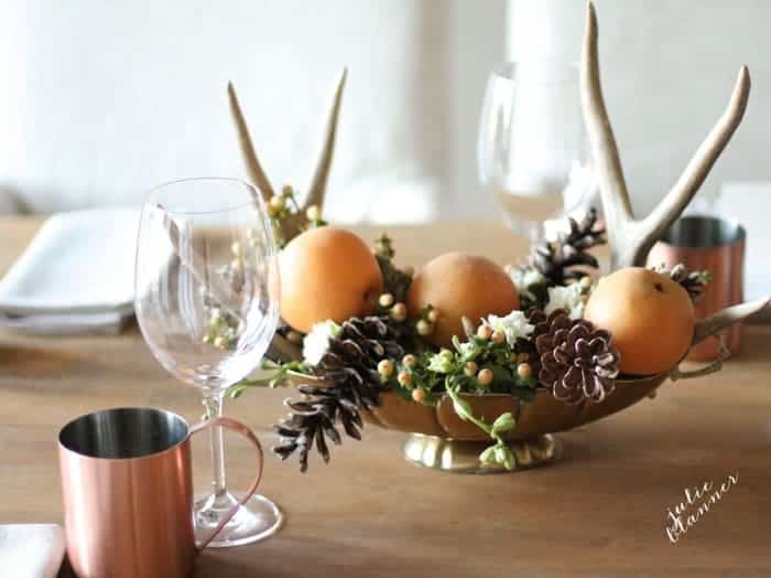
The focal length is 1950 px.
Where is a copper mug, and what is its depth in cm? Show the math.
Position in the image: (133, 492)
Edges: (113, 576), (155, 410)
Size in the image = sqrt((155 - 113)^2 + (576 - 410)^2) = 171 px
Real size: about 10.2 cm
Distance = focal length * real size / size in the image = 1950 * 10.2 / 171 = 116.3 cm
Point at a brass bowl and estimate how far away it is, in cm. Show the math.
Position in the image: (529, 417)
Edges: (291, 384), (720, 364)
Size in the image = sqrt((720 - 291)^2 + (384 - 364)^2) = 429 px
Real size: about 28.5 cm
Distance = focal length * real size / size in the image = 1950 * 28.5 / 429 = 129.5 cm
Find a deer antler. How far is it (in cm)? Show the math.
Position in the image: (316, 172)
Edges: (292, 236), (343, 68)
Size in the image = sqrt((343 - 292)^2 + (236 - 68)^2) = 176 px
Real size: about 13.1 cm
Distance = focal length * real size / size in the image = 1950 * 13.1 / 176 = 145.1 cm
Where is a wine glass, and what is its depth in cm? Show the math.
Position in the image: (210, 313)
Edges: (197, 181), (234, 545)
Size in the image = sqrt((234 - 197)^2 + (545 - 181)^2) = 366 px
Real size: about 22.7 cm
Distance = focal length * real size / size in the image = 1950 * 22.7 / 366 = 120.9 cm
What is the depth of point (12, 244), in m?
1.81
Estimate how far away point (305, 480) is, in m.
1.33
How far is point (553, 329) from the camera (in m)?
1.25
